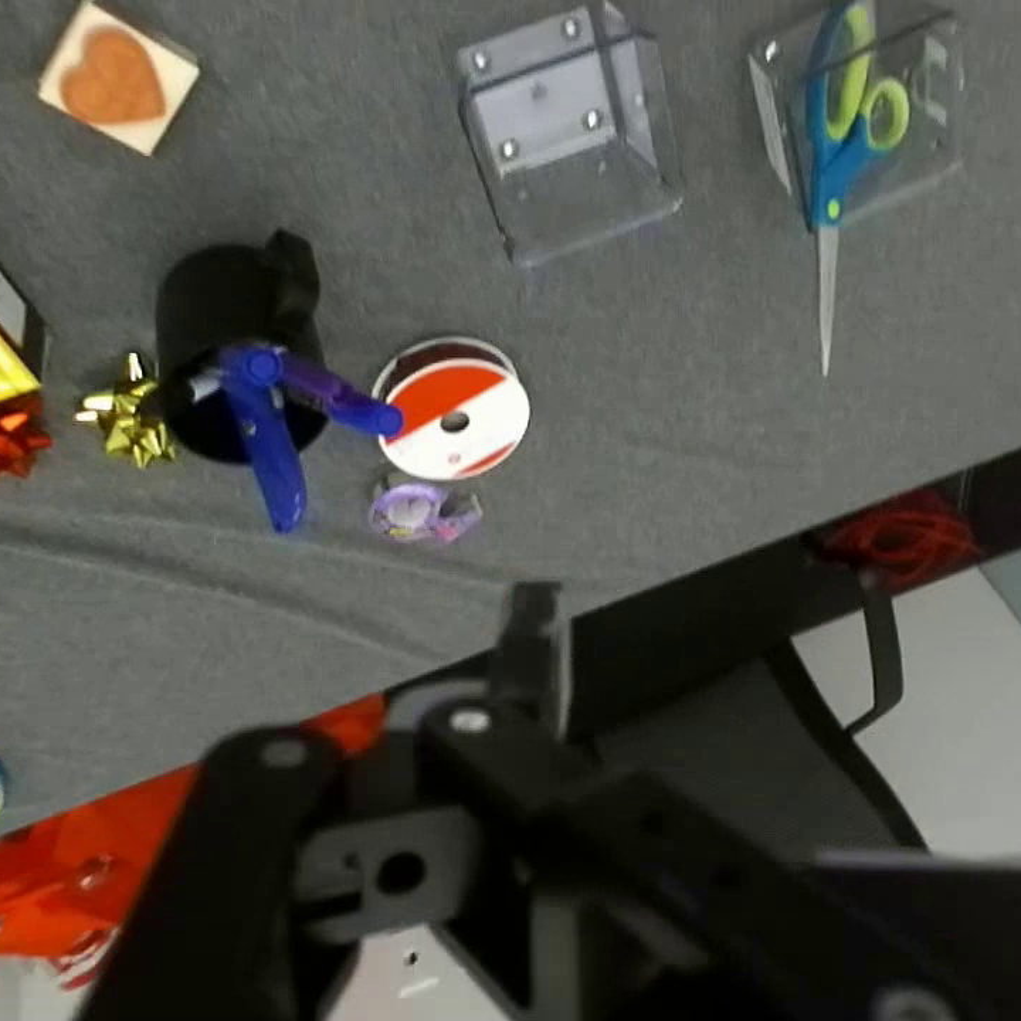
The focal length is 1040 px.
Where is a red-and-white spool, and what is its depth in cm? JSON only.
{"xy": [451, 385], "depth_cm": 65.6}
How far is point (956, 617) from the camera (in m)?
2.024
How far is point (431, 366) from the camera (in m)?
0.647
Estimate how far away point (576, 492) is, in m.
0.800
